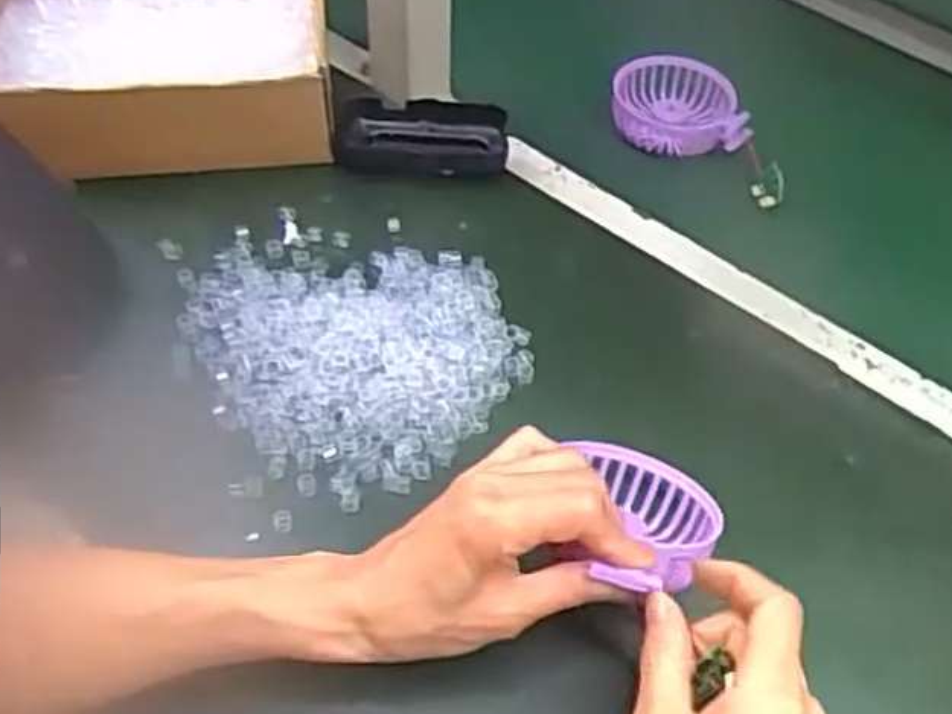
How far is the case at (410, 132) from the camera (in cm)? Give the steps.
Edge pixels: (334, 134), (508, 142)
Real span ≈ 11.4 cm
Span in the image = √((508 − 334)² + (142 − 134)²) = 174 px
Focal length ≈ 1000 px
Depth = focal length × real span / span in the image = 1000 × 11.4 / 174 = 65.5 cm
